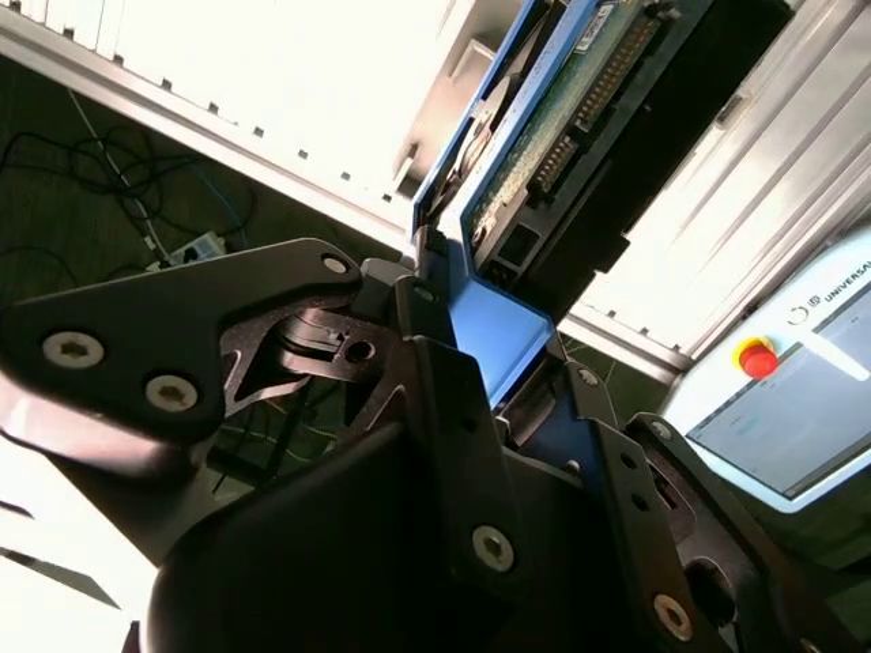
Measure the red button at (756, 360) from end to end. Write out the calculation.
Physical size: about 2.9 cm
Opposite edges: (744, 351), (772, 372)
Apparent size = sqrt((772 - 744)^2 + (372 - 351)^2) = 35 px
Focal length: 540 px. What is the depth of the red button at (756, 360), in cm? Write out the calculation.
Depth = focal length * physical size / apparent size = 540 * 2.9 / 35 = 44.7 cm
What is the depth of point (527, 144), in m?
0.141
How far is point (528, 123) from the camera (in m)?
0.147
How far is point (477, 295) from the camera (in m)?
0.125
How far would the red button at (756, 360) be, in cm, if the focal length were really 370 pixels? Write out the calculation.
Depth = focal length * physical size / apparent size = 370 * 2.9 / 35 = 30.7 cm
